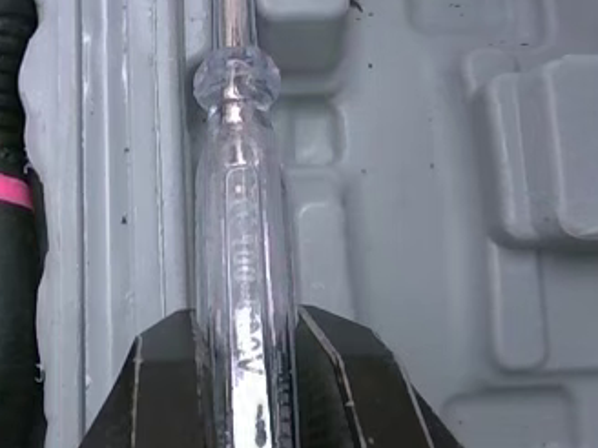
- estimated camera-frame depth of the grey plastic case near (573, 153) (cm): 12.0
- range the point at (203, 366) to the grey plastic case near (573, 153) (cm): 7.4
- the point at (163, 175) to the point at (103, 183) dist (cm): 0.9
